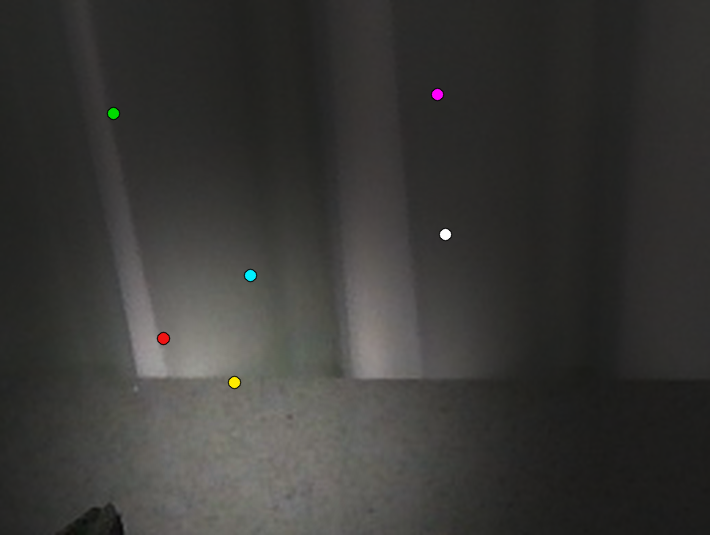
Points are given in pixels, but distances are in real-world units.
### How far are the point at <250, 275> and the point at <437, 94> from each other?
17.2 cm

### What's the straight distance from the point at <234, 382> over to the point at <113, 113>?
17.8 cm

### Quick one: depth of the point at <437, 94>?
57.6 cm

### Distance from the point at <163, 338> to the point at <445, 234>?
18.1 cm

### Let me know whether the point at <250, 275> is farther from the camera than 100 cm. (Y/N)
N

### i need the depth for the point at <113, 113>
58.7 cm

